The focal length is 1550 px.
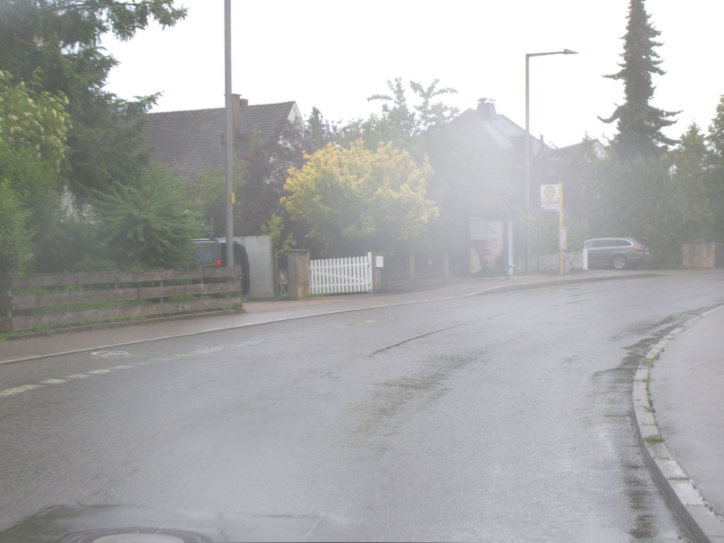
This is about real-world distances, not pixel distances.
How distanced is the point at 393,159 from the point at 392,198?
1489 millimetres

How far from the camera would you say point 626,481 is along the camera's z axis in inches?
403

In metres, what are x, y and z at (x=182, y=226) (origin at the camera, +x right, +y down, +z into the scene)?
(-3.31, -0.83, 28.48)

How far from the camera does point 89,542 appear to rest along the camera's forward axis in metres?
7.75

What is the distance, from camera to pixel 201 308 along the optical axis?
2898 centimetres

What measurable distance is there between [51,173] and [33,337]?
142 inches

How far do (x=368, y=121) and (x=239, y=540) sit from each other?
40909 mm

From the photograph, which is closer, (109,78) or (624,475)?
(624,475)

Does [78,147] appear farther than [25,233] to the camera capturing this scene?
Yes

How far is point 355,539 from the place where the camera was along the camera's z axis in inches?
314

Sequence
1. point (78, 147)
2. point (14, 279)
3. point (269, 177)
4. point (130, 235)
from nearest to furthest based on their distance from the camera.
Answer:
point (14, 279) < point (78, 147) < point (130, 235) < point (269, 177)

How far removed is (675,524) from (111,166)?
2227 centimetres

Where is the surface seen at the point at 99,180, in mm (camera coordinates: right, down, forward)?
(-5061, -1749, 29768)

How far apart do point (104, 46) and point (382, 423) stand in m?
20.7

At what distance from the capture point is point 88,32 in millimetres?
31671

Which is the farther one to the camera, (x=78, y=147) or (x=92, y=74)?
(x=92, y=74)

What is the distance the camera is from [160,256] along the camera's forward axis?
28824 mm

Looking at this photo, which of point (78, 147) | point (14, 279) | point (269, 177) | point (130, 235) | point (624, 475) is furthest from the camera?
point (269, 177)

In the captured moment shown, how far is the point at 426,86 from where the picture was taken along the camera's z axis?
4978 cm

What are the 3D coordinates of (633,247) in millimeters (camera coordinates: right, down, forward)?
(11956, -1041, 68541)

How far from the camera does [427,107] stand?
5048 centimetres

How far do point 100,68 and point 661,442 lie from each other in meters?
21.5

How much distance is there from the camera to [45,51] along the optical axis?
29.8 meters
